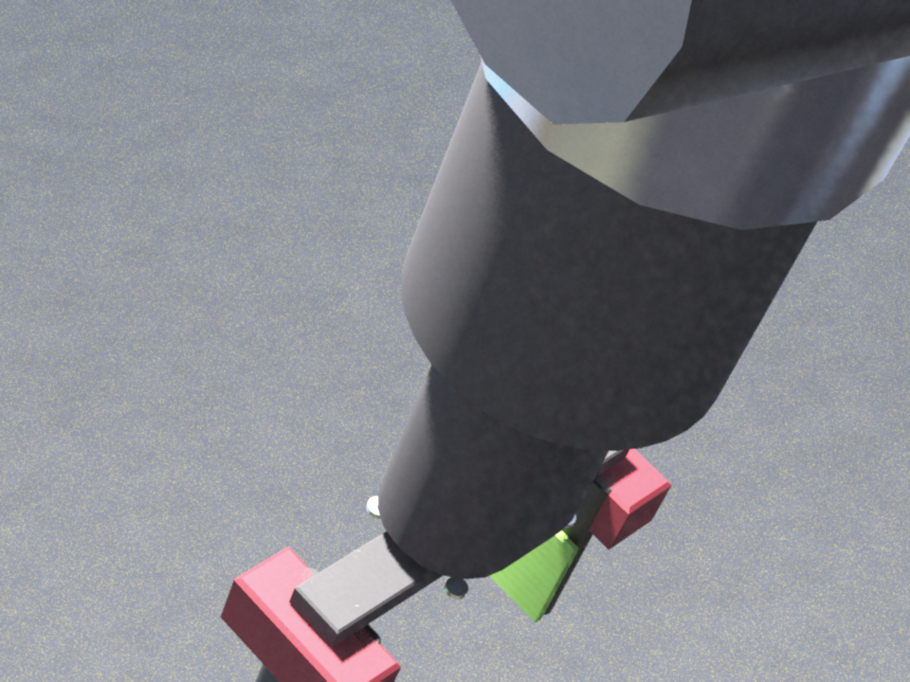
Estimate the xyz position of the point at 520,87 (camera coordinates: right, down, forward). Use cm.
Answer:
(1.0, -3.9, 35.7)

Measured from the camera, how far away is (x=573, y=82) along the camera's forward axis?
34.0 cm

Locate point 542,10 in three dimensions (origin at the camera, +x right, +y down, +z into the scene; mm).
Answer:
(13, -49, 343)

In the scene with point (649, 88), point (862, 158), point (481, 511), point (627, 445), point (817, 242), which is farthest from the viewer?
point (817, 242)

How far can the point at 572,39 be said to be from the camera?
337 mm

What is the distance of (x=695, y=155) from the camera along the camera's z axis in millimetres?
365

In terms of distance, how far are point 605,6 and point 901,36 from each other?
4.5 centimetres

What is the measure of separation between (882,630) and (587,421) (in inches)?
77.64

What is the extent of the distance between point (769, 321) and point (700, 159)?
2.491 metres

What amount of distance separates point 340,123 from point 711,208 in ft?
9.640

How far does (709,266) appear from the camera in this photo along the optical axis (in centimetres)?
39.2

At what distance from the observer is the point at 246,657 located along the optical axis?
2299 millimetres

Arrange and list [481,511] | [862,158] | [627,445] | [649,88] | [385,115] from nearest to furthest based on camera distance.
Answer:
[649,88]
[862,158]
[627,445]
[481,511]
[385,115]

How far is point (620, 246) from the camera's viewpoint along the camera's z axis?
38.9 cm

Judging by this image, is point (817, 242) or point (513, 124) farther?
point (817, 242)

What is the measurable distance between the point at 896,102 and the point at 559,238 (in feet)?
0.204

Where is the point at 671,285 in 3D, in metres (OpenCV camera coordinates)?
(0.037, -0.009, 0.395)

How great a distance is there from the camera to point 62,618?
2.353 meters

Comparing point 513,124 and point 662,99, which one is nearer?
point 662,99

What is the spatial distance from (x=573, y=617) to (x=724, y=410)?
1.379ft

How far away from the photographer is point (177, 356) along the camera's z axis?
277.0 centimetres

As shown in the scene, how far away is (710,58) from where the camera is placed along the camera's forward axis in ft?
1.037

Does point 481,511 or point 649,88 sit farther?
point 481,511
